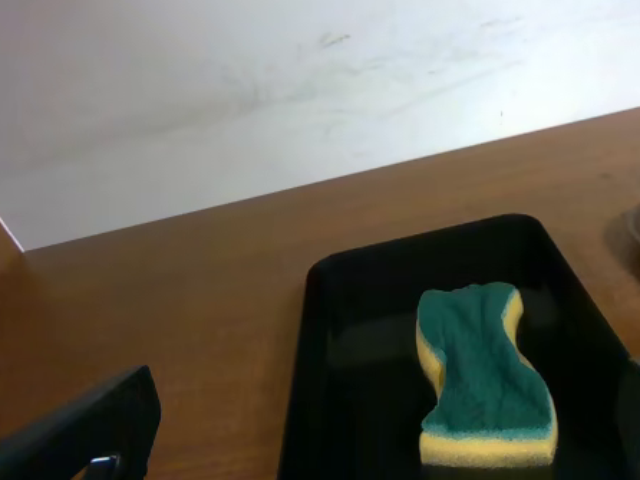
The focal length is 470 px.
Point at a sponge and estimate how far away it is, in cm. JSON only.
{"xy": [490, 428], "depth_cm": 23.0}
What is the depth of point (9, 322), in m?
0.504
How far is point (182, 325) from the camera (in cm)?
42.7
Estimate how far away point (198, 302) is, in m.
0.453
